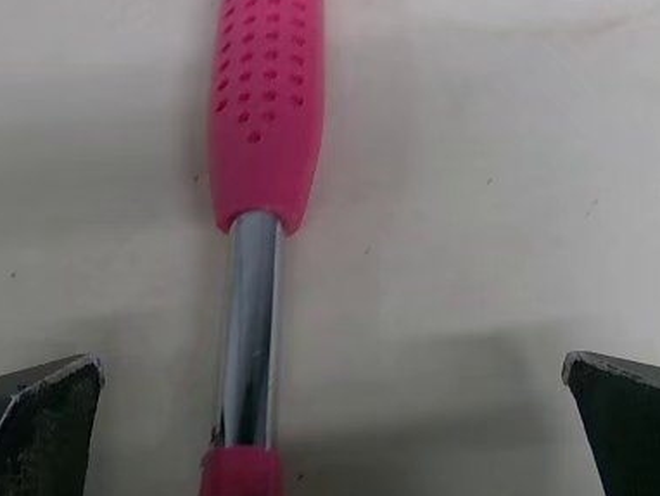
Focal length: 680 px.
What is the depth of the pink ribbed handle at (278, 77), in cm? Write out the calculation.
Actual size ≈ 2.0 cm
Opposite edges: (213, 77), (322, 77)
Size in the image = 322 − 213 = 109 px
Depth = focal length × actual size / size in the image = 680 × 2.0 / 109 = 12.5 cm
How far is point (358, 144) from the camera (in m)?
0.13
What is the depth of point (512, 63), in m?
0.14
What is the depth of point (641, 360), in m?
0.11
